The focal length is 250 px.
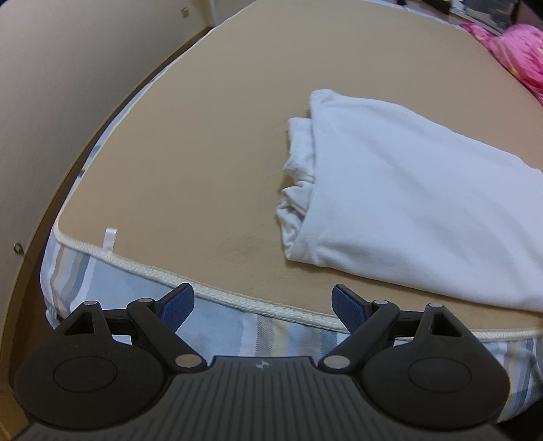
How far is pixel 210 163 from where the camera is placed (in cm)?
35.2

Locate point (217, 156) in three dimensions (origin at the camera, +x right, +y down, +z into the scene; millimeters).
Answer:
(-67, -104, 358)

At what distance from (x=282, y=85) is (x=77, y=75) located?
122.1 centimetres

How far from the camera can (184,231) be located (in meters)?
0.304

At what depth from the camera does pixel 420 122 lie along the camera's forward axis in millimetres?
310

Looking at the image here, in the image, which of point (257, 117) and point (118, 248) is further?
point (257, 117)

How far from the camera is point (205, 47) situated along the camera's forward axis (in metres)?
0.587

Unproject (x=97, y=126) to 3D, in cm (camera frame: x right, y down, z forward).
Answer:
(-95.2, -58.3, 114.9)

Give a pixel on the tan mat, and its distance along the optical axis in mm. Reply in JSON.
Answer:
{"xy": [190, 146], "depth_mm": 375}

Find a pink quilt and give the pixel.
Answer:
(512, 51)

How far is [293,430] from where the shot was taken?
0.039 metres

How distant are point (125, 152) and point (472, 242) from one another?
0.557m

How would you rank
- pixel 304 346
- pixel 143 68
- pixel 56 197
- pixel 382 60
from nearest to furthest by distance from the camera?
pixel 304 346
pixel 382 60
pixel 56 197
pixel 143 68

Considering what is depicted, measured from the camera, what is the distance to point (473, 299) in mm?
221

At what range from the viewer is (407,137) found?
0.297 metres

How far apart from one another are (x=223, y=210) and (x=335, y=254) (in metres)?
0.145

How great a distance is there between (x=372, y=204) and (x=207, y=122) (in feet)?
0.977

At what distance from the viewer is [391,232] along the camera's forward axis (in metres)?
0.252

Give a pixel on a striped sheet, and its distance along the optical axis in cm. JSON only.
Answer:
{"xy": [238, 329], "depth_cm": 24.7}

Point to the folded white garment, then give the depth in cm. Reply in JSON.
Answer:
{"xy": [407, 207], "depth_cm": 26.1}

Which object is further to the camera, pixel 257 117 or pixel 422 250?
pixel 257 117
